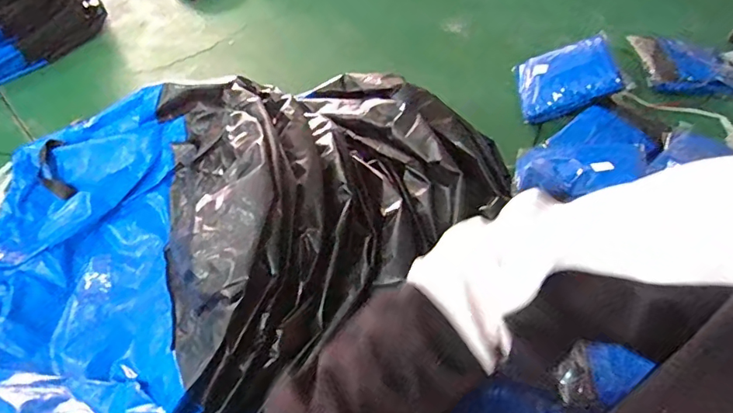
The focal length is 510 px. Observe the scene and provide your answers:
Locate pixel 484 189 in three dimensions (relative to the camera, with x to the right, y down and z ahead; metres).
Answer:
(0.188, -0.028, 0.816)

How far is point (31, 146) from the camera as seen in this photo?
1073 millimetres

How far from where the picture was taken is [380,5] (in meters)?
2.023

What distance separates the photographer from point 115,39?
1785 mm

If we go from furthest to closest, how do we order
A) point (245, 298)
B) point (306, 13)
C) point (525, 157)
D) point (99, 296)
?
point (306, 13) → point (525, 157) → point (99, 296) → point (245, 298)

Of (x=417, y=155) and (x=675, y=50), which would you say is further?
(x=675, y=50)

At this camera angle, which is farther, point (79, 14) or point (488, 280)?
point (79, 14)

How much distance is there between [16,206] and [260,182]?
623 millimetres

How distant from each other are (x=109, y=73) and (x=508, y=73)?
4.311ft

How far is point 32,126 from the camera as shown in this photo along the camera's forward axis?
1.529 meters

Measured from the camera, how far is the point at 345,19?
6.546 ft

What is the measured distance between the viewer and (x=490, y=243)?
1.249 ft

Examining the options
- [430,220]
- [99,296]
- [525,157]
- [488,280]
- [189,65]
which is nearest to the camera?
[488,280]

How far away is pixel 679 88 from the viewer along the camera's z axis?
1.712 metres

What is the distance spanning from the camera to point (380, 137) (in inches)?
35.37

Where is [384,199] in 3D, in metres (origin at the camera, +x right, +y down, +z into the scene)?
(0.029, -0.012, 0.819)

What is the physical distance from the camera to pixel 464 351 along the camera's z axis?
0.366 m

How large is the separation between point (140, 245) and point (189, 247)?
26.0 centimetres

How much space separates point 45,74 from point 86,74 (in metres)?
0.123

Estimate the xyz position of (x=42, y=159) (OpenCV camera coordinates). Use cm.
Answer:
(-68.5, -9.9, 106.0)

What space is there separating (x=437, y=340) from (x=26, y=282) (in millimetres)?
901

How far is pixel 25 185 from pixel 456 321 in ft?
3.391
